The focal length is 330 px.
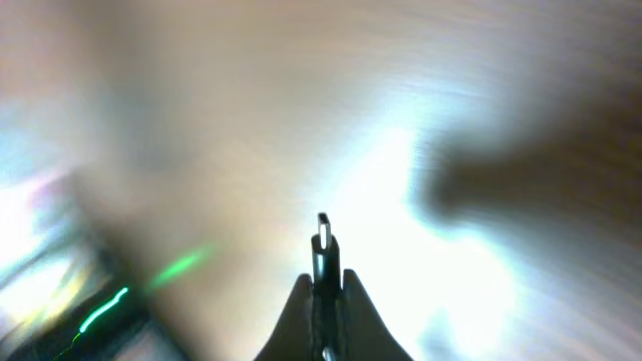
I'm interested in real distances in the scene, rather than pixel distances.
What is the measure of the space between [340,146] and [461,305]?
65mm

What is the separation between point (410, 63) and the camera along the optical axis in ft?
0.284

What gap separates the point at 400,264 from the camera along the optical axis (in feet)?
0.372

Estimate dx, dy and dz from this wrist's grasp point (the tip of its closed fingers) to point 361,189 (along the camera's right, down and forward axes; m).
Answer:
(0.015, -0.031, 0.016)

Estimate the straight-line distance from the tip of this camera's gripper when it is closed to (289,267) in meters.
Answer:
0.055

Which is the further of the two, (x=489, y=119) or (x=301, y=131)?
(x=301, y=131)

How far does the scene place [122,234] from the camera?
0.251m

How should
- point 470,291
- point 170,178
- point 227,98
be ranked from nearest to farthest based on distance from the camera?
point 470,291, point 227,98, point 170,178

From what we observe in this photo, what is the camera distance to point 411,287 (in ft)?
0.376

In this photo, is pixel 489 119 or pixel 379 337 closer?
pixel 379 337

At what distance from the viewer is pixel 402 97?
0.092 meters

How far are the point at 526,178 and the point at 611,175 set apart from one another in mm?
16

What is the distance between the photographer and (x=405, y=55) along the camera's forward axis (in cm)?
8.7

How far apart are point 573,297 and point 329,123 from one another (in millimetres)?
84

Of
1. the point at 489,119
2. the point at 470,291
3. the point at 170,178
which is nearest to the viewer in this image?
the point at 489,119

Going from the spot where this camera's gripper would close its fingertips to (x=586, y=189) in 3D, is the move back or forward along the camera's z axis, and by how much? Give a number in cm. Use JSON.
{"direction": "back", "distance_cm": 1.9}

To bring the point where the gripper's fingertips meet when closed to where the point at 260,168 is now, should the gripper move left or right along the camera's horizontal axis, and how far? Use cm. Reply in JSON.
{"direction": "left", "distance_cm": 2.4}

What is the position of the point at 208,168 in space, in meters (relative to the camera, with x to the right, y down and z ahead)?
(-0.052, -0.005, 0.155)

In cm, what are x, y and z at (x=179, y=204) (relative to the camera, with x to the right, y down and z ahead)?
(-7.9, 1.4, 18.4)

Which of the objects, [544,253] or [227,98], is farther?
[227,98]

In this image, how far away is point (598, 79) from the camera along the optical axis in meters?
0.068

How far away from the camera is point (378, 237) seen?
11.4cm

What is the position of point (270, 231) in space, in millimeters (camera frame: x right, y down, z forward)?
(-21, 23, 146)

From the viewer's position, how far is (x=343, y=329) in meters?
0.062

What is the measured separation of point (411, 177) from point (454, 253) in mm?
27

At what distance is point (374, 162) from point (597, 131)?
0.055 metres
